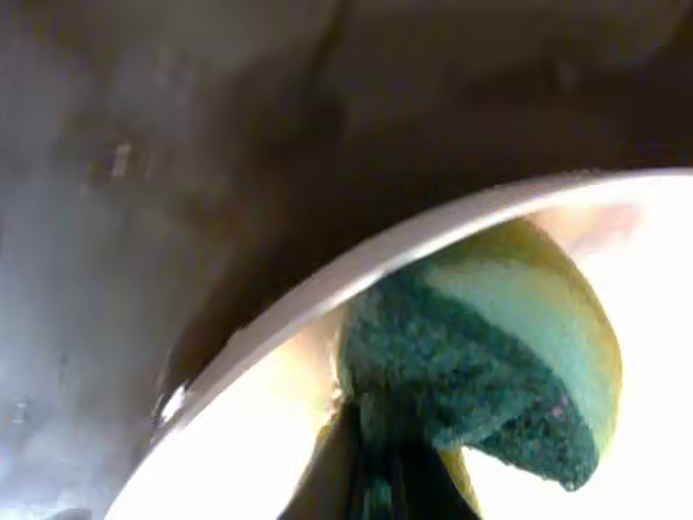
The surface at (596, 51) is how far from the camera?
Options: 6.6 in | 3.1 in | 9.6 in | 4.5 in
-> 3.1 in
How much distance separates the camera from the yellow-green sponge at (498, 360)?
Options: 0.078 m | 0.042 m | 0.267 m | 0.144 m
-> 0.078 m
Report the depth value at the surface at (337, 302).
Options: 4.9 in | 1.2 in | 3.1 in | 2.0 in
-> 3.1 in
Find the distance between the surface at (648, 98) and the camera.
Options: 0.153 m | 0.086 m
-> 0.086 m
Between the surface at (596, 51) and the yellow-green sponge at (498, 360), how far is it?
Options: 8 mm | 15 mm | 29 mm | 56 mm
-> 56 mm
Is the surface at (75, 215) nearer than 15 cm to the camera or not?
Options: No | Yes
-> Yes
